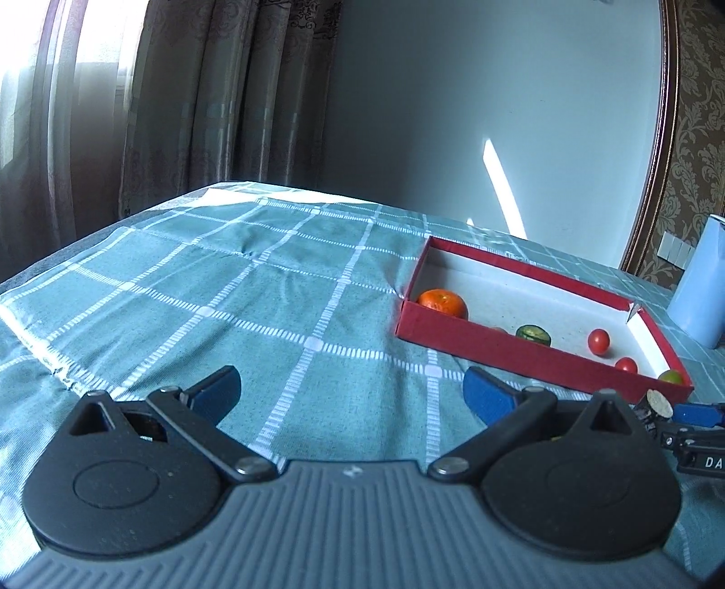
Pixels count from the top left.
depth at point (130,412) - 0.077 metres
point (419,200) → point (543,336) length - 1.036 metres
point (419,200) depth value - 1.203 metres
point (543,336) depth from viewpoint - 0.237 metres
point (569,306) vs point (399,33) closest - point (569,306)
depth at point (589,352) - 0.281 metres
